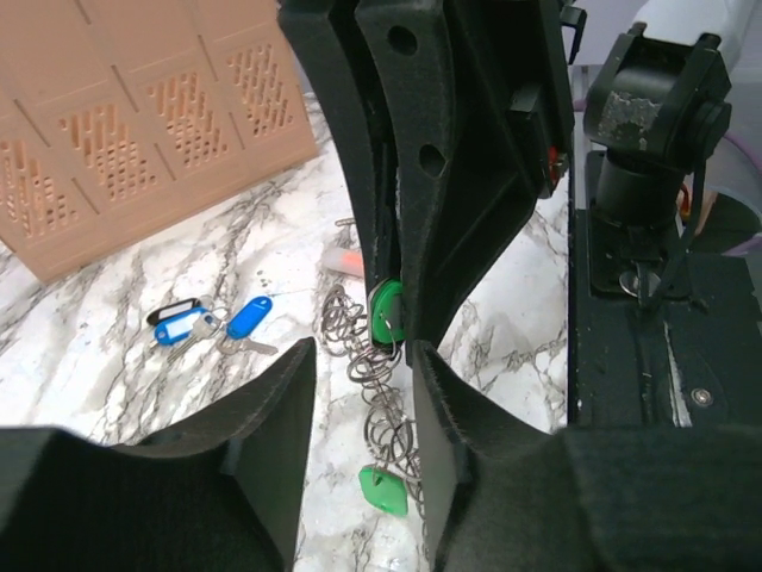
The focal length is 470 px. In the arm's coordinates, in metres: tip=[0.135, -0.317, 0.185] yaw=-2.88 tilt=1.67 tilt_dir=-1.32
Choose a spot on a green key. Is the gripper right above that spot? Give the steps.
Green key: at (386, 317)
Spot straight below the gripper: (417, 533)
Error right in the picture: about 0.007 m, ignoring height (the point only appears left of the landing spot because of the viewpoint)
Error up in the picture: about 0.015 m
Picture right, in the arm's axes = (cos(yaw), sin(yaw)) = (cos(-2.88), sin(-2.88)) = (-0.966, -0.259)
Picture up, in the arm's axes = (-sin(yaw), cos(yaw)) = (0.259, -0.966)
Move = error right * picture right + error up * picture up = 0.007 * (-0.966, -0.259) + 0.015 * (0.259, -0.966) = (-0.003, -0.016) m
Target = tip + move = (0.135, -0.317) + (-0.003, -0.016) = (0.132, -0.333) m
Length of the move = sqrt((-0.003)^2 + (-0.016)^2) = 0.016 m
Lined up (within 0.02 m)? 0.016 < 0.02, so yes
